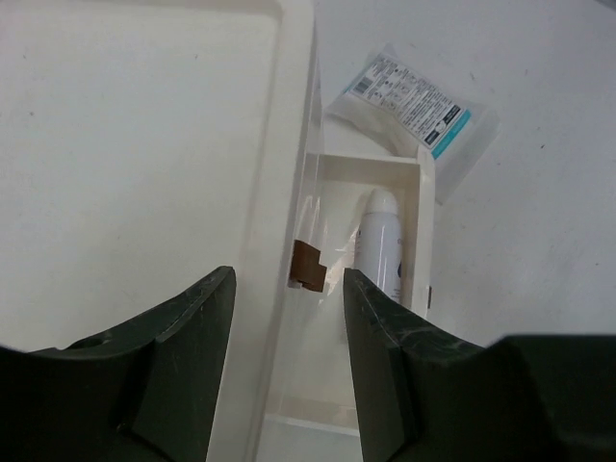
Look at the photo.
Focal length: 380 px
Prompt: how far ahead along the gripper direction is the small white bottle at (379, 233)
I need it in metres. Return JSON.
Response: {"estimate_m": 0.147}

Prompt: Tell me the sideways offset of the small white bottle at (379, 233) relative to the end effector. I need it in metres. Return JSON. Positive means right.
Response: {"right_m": 0.079}

